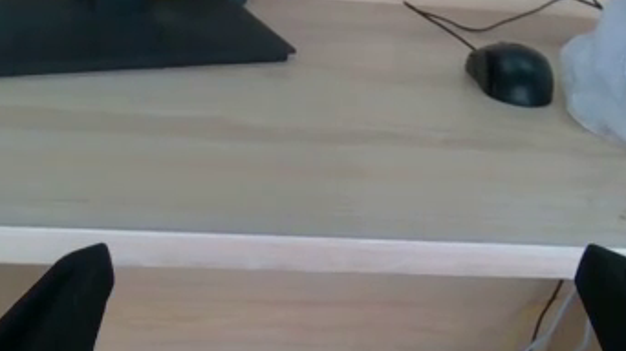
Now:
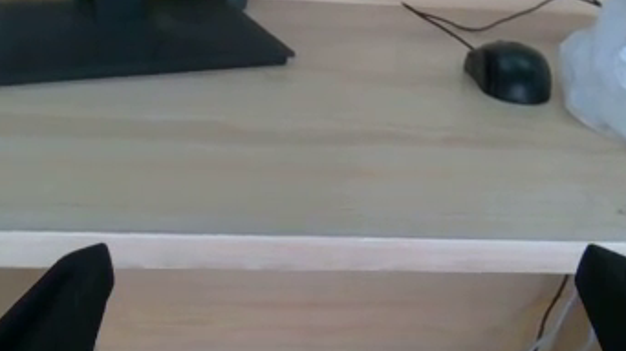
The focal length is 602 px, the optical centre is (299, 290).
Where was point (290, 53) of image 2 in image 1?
[291, 50]
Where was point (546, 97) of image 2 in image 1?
[548, 100]
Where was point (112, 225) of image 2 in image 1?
[112, 222]
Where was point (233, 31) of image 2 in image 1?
[234, 27]
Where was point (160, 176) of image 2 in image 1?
[158, 172]
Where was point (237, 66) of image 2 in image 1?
[237, 62]
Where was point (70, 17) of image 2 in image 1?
[69, 9]
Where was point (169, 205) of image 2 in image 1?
[167, 202]
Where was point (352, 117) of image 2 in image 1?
[353, 116]
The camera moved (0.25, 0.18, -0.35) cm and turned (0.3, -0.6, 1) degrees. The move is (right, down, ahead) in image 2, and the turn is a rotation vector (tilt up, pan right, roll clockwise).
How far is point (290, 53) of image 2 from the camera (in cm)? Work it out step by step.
Match in image 1: (291, 50)
Lens distortion: small
With the camera's turn undone = (291, 50) rotated by (-0.3, 0.6, -1) degrees = (293, 54)
Disparity in x = 293 - 290 = 3 px, too small to triangulate
Depth by eye ≈ 45.6 cm
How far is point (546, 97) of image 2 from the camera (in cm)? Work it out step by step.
Match in image 1: (548, 100)
Lens distortion: small
With the camera's turn undone = (548, 100) rotated by (-0.3, 0.6, -1) degrees = (552, 98)
Disparity in x = 552 - 546 = 6 px, too small to triangulate
Depth by eye ≈ 43.1 cm
